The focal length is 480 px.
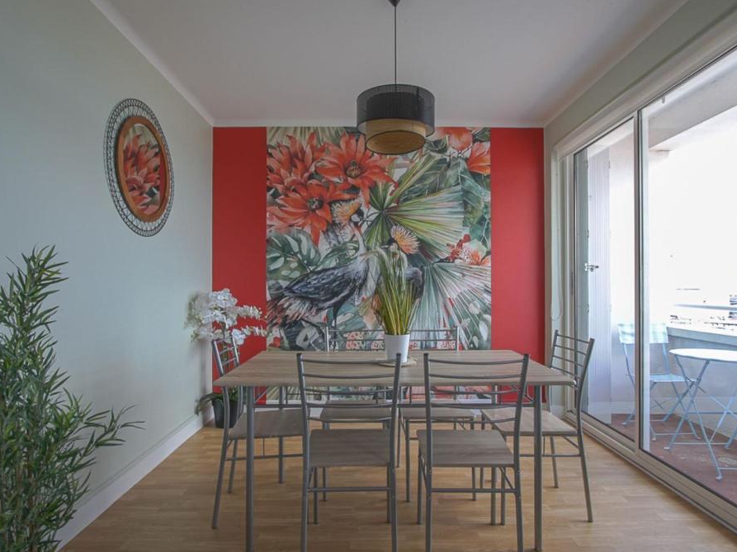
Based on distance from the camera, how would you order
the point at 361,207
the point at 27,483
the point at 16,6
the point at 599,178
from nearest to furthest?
the point at 27,483
the point at 16,6
the point at 599,178
the point at 361,207

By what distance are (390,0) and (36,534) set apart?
8.99 feet

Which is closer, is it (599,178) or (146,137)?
(146,137)

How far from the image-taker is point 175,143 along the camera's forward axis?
138 inches

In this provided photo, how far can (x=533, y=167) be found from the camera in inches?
172

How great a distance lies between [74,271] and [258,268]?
208 centimetres

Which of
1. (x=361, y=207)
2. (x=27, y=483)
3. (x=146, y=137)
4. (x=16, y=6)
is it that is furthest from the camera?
(x=361, y=207)

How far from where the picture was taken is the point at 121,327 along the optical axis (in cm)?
270

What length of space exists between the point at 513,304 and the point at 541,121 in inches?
65.4

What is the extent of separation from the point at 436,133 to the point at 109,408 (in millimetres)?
3317

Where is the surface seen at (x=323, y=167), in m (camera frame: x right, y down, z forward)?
(-0.40, -0.98, 4.31)

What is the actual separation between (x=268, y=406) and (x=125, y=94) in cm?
258

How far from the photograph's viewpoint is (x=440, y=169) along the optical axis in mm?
4330

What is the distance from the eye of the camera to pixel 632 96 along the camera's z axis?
2991mm

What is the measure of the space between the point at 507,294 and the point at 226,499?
9.35 feet

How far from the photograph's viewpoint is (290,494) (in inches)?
107

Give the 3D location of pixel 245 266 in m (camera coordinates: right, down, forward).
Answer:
(-1.11, -0.09, 4.34)

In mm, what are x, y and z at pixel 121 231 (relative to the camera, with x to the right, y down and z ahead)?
(-1404, -254, 2742)

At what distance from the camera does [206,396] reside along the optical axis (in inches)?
153

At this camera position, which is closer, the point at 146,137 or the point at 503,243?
the point at 146,137

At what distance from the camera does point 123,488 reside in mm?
2712

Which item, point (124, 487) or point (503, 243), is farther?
point (503, 243)

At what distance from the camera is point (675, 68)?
257 centimetres
